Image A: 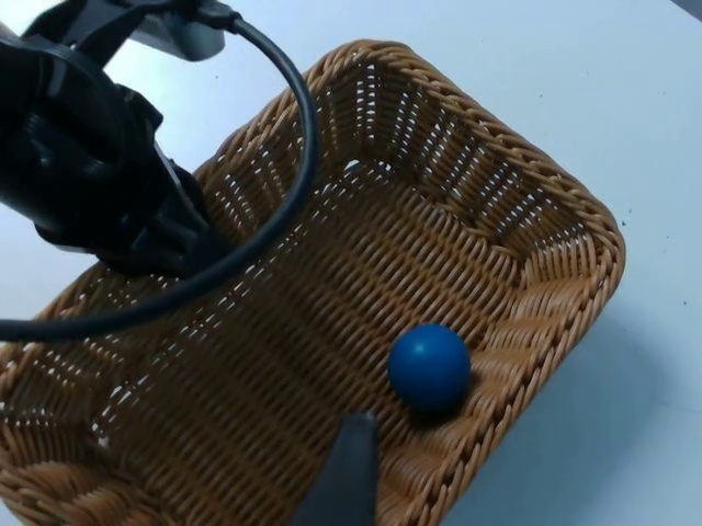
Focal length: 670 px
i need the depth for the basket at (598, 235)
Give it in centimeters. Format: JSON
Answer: {"value_cm": 34.0}
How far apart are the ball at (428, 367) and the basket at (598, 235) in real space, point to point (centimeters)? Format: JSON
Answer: {"value_cm": 10.9}
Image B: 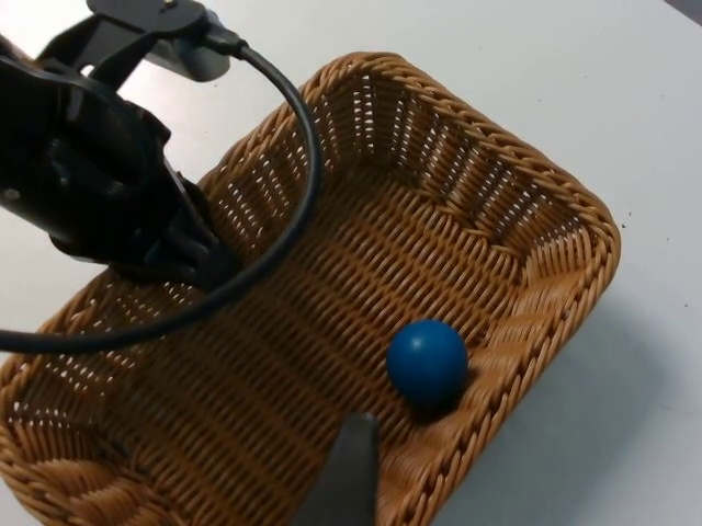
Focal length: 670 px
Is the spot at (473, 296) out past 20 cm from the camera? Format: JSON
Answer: {"value": true}
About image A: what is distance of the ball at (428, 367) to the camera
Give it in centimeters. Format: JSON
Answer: {"value_cm": 33.6}
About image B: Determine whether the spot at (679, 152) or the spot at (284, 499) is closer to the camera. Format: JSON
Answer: {"value": "spot at (284, 499)"}
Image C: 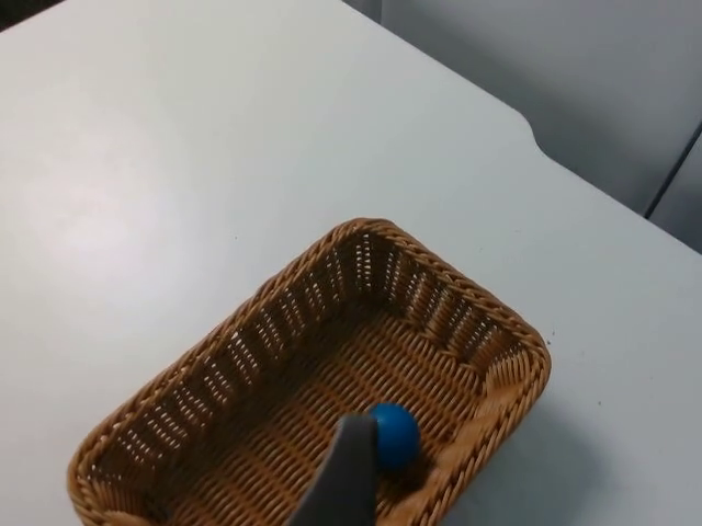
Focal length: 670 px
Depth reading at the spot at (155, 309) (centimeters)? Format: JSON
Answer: {"value_cm": 55.6}
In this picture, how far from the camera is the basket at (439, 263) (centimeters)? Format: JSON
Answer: {"value_cm": 50.6}
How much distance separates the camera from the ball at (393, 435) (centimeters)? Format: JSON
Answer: {"value_cm": 45.3}
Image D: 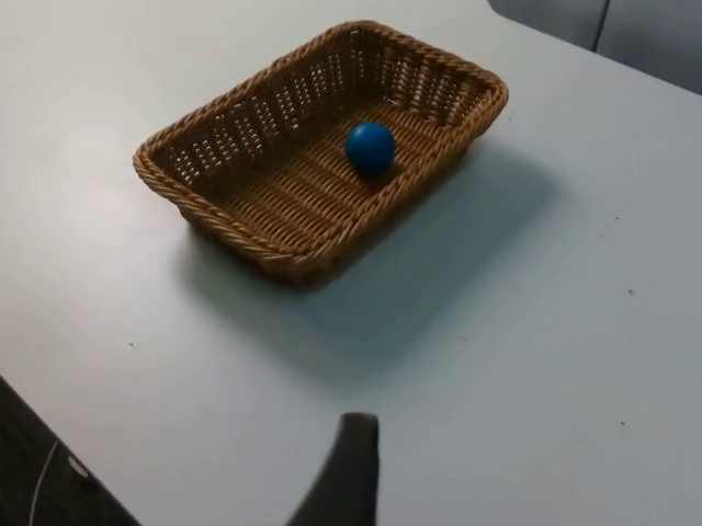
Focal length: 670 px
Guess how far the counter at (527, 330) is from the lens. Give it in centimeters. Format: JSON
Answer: {"value_cm": 50.3}
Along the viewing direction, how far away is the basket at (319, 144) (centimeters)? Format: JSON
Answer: {"value_cm": 63.1}
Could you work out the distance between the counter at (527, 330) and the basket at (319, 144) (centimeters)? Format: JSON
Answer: {"value_cm": 26.5}
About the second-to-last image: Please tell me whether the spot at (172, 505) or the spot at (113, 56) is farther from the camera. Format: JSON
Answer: {"value": "spot at (113, 56)"}
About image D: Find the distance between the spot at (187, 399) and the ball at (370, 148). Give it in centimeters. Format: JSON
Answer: {"value_cm": 26.0}
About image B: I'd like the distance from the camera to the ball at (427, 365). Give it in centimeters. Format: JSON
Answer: {"value_cm": 33.9}
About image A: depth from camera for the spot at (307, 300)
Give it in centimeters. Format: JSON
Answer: {"value_cm": 38.5}
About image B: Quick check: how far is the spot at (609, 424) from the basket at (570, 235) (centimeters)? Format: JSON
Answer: {"value_cm": 10.9}
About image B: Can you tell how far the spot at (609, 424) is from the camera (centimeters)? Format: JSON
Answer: {"value_cm": 37.6}
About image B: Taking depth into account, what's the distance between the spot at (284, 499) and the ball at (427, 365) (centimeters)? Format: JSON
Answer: {"value_cm": 10.2}
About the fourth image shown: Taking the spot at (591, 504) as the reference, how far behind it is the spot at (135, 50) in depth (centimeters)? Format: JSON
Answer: {"value_cm": 33.9}
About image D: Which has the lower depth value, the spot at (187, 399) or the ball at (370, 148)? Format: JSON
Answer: {"value": "spot at (187, 399)"}
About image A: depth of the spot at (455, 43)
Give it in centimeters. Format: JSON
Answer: {"value_cm": 46.7}
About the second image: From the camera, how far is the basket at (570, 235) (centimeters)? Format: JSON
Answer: {"value_cm": 36.2}
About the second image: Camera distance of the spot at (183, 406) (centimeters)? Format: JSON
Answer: {"value_cm": 36.7}
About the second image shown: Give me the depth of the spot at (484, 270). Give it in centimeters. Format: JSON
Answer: {"value_cm": 39.6}
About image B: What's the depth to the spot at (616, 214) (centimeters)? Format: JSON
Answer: {"value_cm": 42.4}
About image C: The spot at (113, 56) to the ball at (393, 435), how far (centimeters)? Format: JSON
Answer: {"value_cm": 53.1}
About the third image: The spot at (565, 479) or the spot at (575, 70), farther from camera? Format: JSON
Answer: {"value": "spot at (575, 70)"}
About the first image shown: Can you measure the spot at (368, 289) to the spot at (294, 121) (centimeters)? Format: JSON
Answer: {"value_cm": 10.4}
